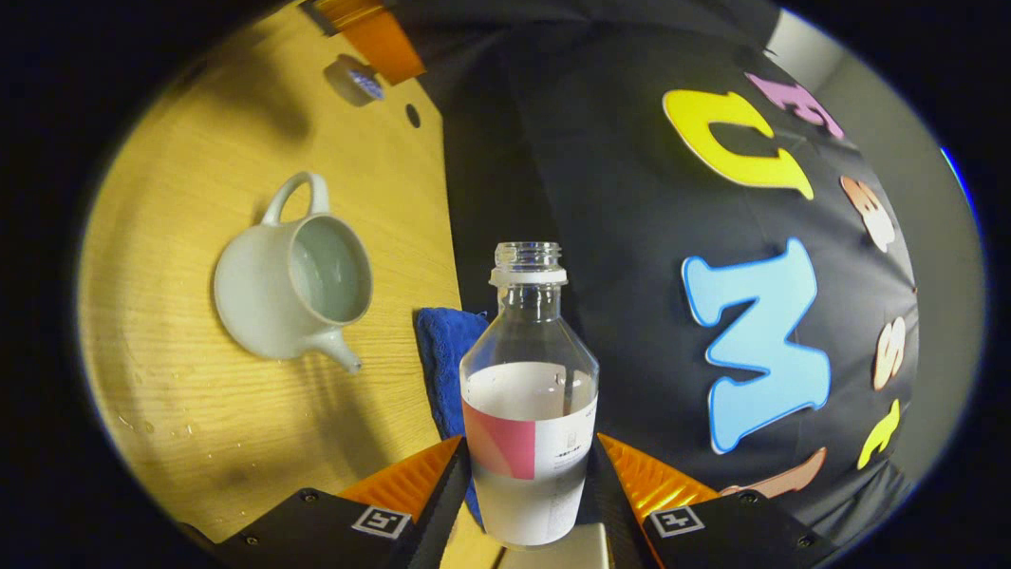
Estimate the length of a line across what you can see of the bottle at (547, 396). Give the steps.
True size ≈ 5.1 cm
Edge pixels: (461, 396), (597, 396)
Size in pixels = 597 - 461 = 136 px
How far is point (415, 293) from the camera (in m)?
0.360
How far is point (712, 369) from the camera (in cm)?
39.8
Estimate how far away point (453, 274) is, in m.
0.476
